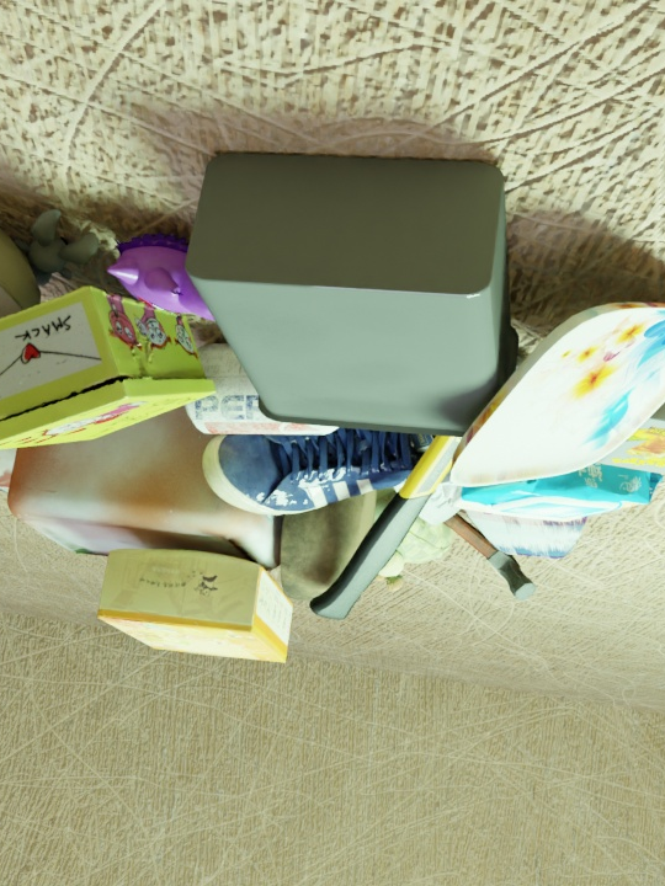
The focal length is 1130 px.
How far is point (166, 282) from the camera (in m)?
0.77
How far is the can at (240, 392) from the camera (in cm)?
95.5
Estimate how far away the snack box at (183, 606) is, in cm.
109.1
